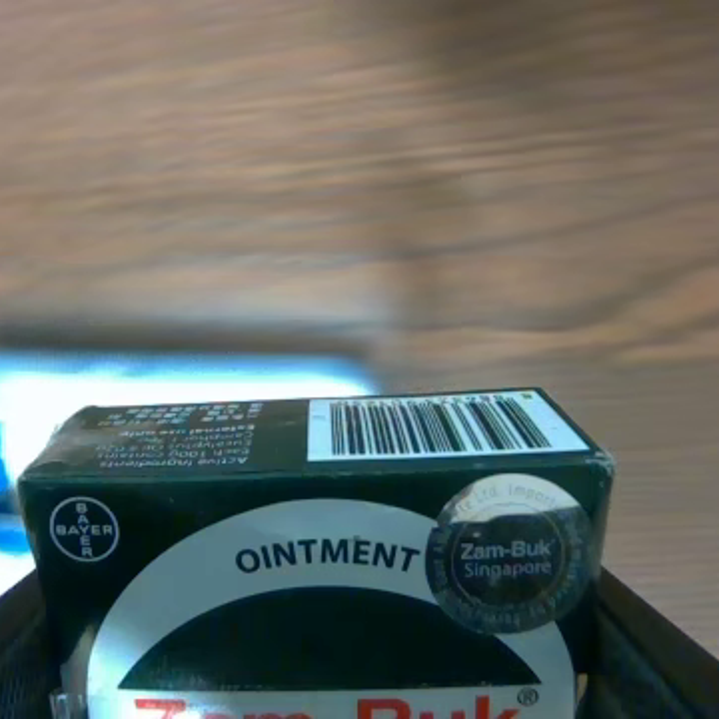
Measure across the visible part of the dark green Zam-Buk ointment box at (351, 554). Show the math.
Physical span ≈ 5.9 cm
Endpoints: (36, 554), (600, 554)
Span in the image = 600 − 36 = 564 px
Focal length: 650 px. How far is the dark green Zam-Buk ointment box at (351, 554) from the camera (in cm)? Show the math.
Distance from the camera = focal length × physical span ÷ span in the image = 650 × 5.9 ÷ 564 = 6.8 cm
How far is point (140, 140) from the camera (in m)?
0.259
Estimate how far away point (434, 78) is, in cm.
24.3
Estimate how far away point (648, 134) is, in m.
0.239
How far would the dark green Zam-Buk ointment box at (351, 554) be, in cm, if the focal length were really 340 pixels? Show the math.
Distance from the camera = focal length × physical span ÷ span in the image = 340 × 5.9 ÷ 564 = 3.6 cm
